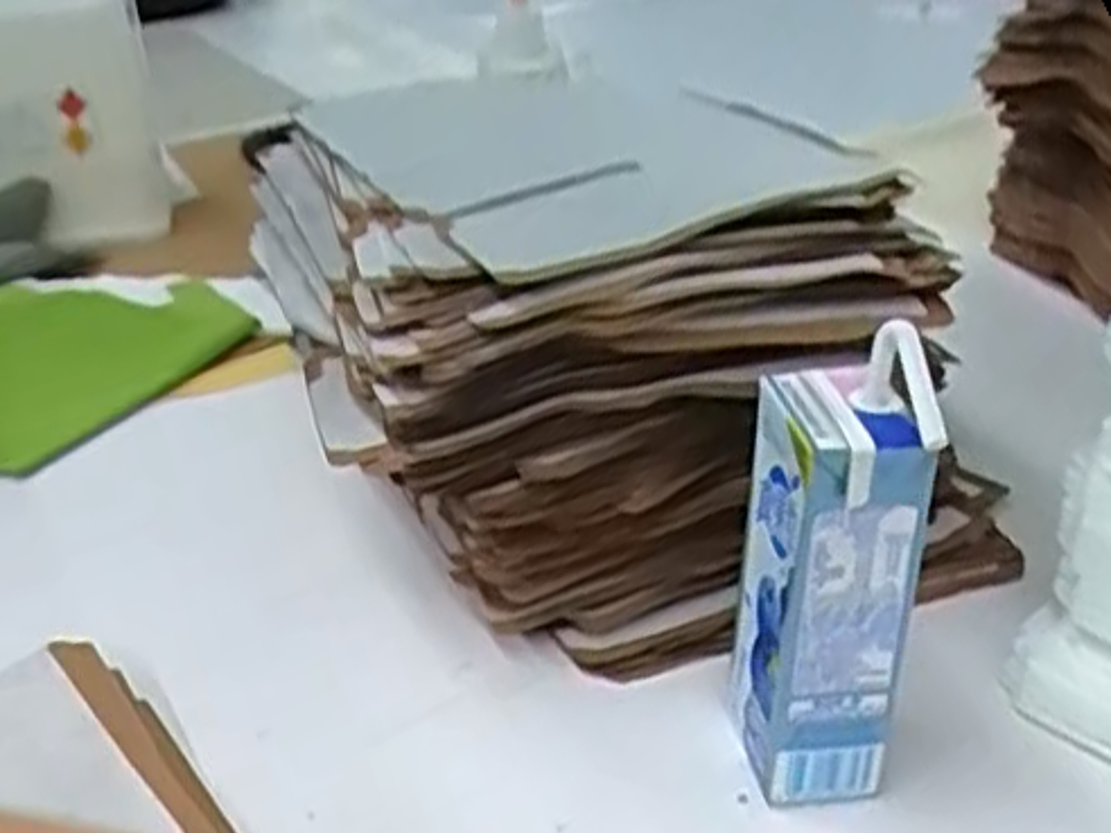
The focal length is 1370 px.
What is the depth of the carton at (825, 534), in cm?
42.4
